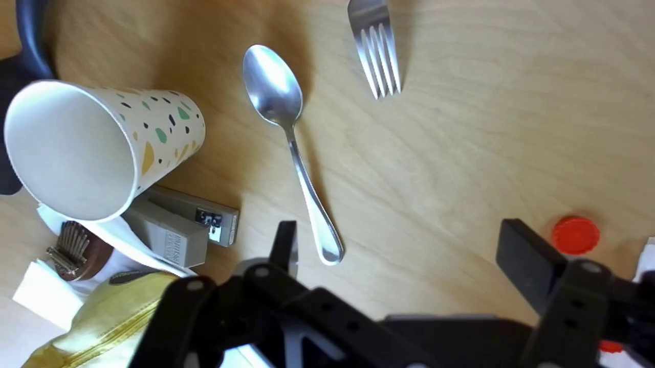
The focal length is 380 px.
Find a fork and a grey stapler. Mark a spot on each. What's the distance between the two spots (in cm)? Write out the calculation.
Fork: pixel (376, 45), depth ≈ 27.2 cm
Grey stapler: pixel (177, 225), depth ≈ 30.0 cm
Offset in the image plane ≈ 20.5 cm
Depth offset = 30.0 - 27.2 = 2.8 cm
Straight-line distance = √(offset in the image plane² + depth offset²) = √(20.5² + 2.8²) = 20.7 cm
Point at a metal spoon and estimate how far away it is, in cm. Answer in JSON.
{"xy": [273, 87], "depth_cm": 29.2}
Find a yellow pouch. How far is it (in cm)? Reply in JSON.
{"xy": [112, 322], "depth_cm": 33.0}
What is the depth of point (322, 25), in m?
0.284
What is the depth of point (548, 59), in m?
0.266
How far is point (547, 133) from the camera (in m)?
0.283
